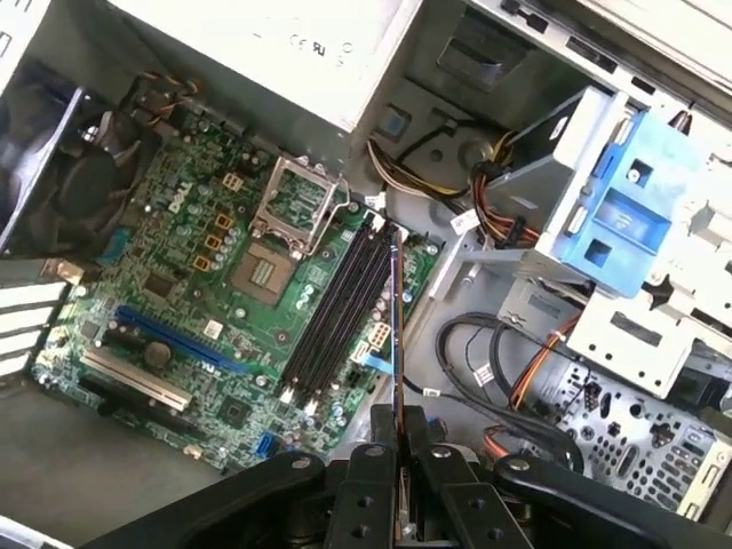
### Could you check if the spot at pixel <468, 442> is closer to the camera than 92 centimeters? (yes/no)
yes

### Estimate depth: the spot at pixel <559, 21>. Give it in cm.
Depth: 20.9 centimeters.

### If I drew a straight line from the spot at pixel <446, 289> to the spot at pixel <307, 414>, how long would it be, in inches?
They're about 6.0 inches apart.

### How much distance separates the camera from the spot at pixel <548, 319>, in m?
0.329 meters from the camera.

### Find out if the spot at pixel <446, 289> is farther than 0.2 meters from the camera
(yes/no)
yes

